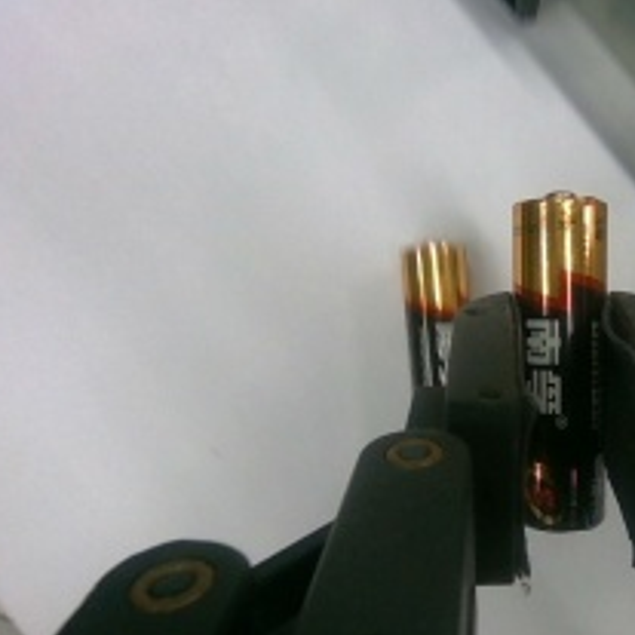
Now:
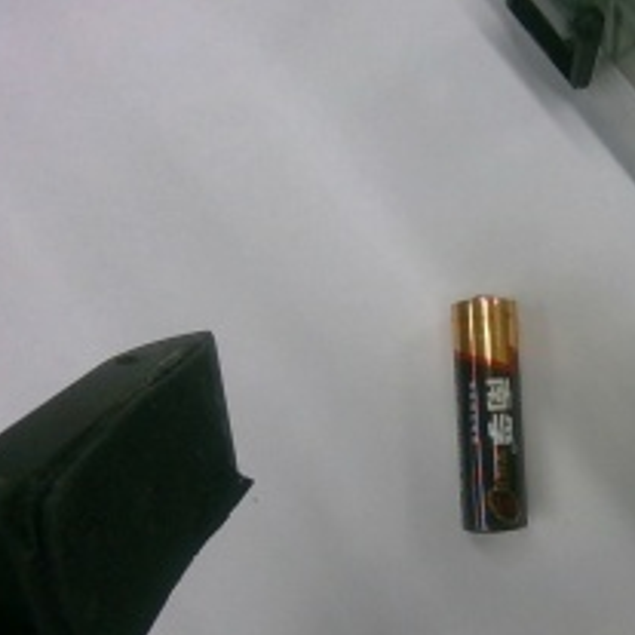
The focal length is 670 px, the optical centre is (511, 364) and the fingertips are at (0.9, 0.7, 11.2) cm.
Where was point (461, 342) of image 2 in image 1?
[411, 289]
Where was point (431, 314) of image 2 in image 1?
[379, 257]
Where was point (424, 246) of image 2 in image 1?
[371, 189]
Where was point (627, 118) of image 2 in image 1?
[575, 49]
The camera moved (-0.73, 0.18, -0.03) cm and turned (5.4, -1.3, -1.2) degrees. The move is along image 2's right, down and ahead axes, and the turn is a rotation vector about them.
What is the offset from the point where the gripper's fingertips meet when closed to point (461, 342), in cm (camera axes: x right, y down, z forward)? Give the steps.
Same point in image 1: (411, 289)
Lens distortion: small
With the camera's turn undone = (411, 289) rotated by (-5.4, 1.3, 1.2) degrees = (428, 351)
Parallax in x = 428 - 461 = -33 px
Pixels from centre = 428 - 511 = -83 px
Depth = (focal length * move right - pixels from centre * move ahead) / parallax = (670 * (-0.73) - (-83) * (-0.03)) / (-33) = (-489.1 - 2.49) / (-33) = -491.59 / (-33) = 14.9 cm
Right of the camera = (x - centre x) * depth / focal length = (461 - 511) * 14.9 / 670 = -1.1 cm
Down from the camera = (y - centre y) * depth / focal length = (342 - 364) * 14.9 / 670 = -0.5 cm
From the fingertips = (right, down, depth) - fingertips = (-1.1, -0.5, 14.9) - (0.9, 0.7, 11.2) = (-2.0, -1.2, 3.7) cm
Between the fingers? no
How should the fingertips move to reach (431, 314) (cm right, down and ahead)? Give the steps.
Same point in image 1: (379, 257)
Lens distortion: small
With the camera's turn undone = (379, 257) rotated by (-5.4, 1.3, 1.2) degrees = (398, 319)
Parallax in x = 398 - 431 = -33 px
Pixels from centre = 398 - 511 = -113 px
Depth = (focal length * move right - pixels from centre * move ahead) / parallax = (670 * (-0.73) - (-113) * (-0.03)) / (-33) = (-489.1 - 3.39) / (-33) = -492.49 / (-33) = 14.9 cm
Right of the camera = (x - centre x) * depth / focal length = (431 - 511) * 14.9 / 670 = -1.8 cm
Down from the camera = (y - centre y) * depth / focal length = (314 - 364) * 14.9 / 670 = -1.1 cm
From the fingertips = (right, down, depth) - fingertips = (-1.8, -1.1, 14.9) - (0.9, 0.7, 11.2) = (-2.7, -1.8, 3.7) cm
Between the fingers? no
